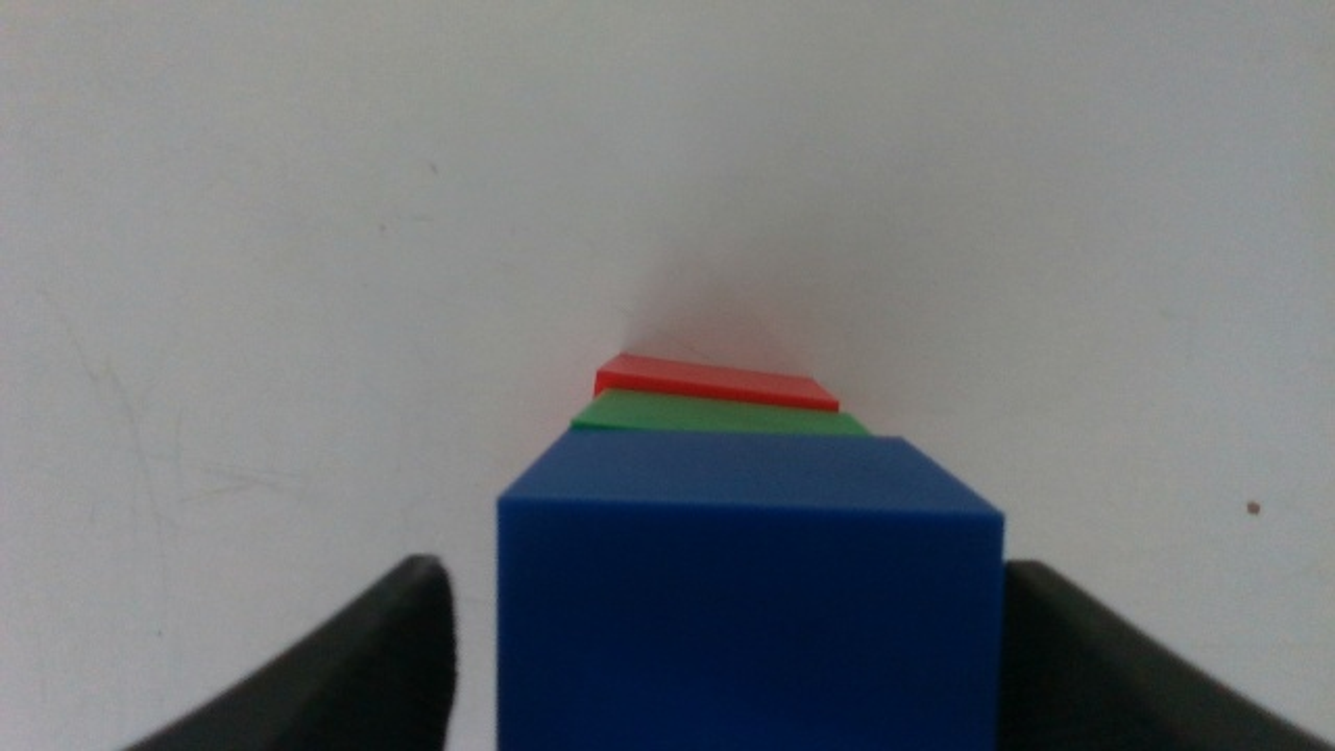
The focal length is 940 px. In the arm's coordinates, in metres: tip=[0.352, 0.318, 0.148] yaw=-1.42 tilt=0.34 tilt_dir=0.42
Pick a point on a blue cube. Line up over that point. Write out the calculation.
Blue cube: pixel (745, 606)
Spot straight below the gripper: (720, 624)
Gap right in the image ≈ 0.003 m
Gap up in the image ≈ 0.008 m
Image right, in the arm's axes = (cos(yaw), sin(yaw)) = (cos(-1.42), sin(-1.42)) = (0.150, -0.989)
Image up, in the arm's axes = (-sin(yaw), cos(yaw)) = (0.989, 0.150)
Move = gap right × image right + gap up × image up = 0.003 × (0.150, -0.989) + 0.008 × (0.989, 0.150) = (0.008, -0.002) m
Target = tip + move = (0.352, 0.318) + (0.008, -0.002) = (0.360, 0.316) m
Length of the move = √(0.008² + (-0.002)²) = 0.008 m
Lined up already (within 0.02 m)? 0.008 < 0.02, so yes
